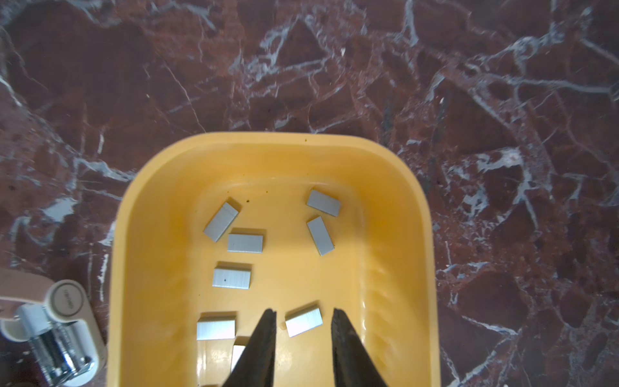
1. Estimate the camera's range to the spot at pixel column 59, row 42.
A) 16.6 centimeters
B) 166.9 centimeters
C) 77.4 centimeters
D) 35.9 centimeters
A
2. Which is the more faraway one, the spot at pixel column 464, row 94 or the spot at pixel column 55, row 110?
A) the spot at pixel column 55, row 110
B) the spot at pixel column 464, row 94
B
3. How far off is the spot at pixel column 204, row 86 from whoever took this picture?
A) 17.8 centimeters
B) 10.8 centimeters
A
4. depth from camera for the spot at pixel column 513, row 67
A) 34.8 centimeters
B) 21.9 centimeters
B
